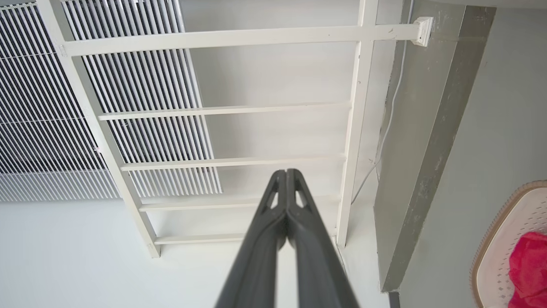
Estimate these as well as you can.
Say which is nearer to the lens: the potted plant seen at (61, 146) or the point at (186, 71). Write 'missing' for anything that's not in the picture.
missing

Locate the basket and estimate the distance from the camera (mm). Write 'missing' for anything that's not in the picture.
(501, 247), 393mm

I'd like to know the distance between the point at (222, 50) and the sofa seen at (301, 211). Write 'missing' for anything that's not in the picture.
missing

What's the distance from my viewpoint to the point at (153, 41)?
680mm

